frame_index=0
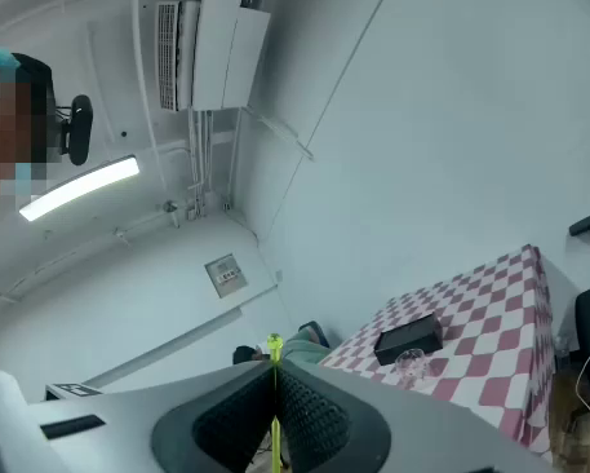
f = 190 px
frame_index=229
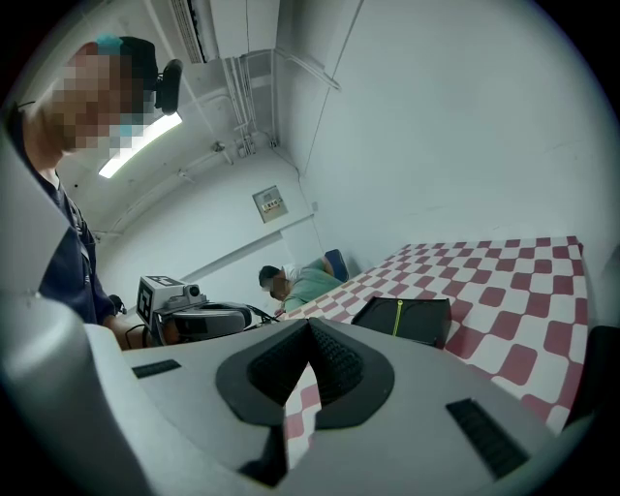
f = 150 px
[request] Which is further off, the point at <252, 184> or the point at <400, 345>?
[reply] point at <252, 184>
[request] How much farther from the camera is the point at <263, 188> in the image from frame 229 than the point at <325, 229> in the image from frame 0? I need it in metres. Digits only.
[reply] 0.70
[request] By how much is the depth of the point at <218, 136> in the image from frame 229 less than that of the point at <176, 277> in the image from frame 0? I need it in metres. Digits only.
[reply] 0.63
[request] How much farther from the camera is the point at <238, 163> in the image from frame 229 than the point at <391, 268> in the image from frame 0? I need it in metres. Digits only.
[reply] 1.05
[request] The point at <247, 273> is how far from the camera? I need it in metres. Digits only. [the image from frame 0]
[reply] 2.87
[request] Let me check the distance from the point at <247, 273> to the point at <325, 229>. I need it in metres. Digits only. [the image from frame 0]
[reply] 1.61
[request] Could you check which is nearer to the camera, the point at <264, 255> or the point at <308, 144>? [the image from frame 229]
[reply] point at <308, 144>
